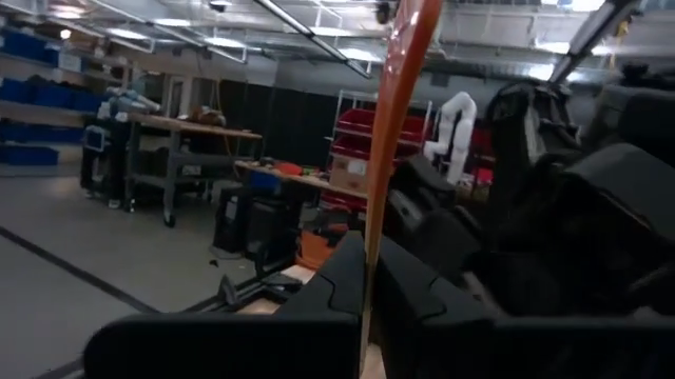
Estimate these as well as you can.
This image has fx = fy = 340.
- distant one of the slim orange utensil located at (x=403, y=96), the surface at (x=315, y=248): The surface at (x=315, y=248).
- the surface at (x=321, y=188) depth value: 2.99 m.
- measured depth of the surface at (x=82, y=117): 4.41 m.
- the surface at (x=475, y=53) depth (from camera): 4.15 m.
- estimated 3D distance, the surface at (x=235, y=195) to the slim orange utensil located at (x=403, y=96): 3.09 m.
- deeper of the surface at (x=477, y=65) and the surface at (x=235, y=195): The surface at (x=477, y=65).
